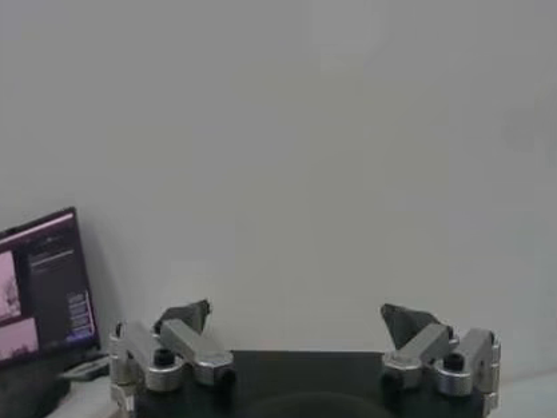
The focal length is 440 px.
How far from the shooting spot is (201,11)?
0.71m

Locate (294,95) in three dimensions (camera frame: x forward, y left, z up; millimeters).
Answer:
(683, -25, 177)

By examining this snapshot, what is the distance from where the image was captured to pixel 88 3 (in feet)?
2.50

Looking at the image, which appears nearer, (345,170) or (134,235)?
(345,170)

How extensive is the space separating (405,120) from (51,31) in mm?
641

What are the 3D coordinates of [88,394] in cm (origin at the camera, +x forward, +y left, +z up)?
(52.2, 22.5, -22.0)

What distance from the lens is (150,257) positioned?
0.76 m

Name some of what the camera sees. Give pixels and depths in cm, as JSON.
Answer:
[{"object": "laptop", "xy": [11, 309], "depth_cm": 77.8}]

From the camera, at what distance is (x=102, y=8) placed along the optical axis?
2.477ft

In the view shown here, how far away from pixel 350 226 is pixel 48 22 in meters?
0.65

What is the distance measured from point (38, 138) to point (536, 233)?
84.0 centimetres

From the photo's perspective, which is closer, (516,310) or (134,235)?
(516,310)

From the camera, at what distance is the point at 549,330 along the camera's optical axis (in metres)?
0.61

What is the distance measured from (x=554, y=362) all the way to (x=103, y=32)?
0.88 m

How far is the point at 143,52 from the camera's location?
29.17 inches

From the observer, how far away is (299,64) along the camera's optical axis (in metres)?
0.68

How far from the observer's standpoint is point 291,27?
0.68 m

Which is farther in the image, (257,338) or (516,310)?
(257,338)
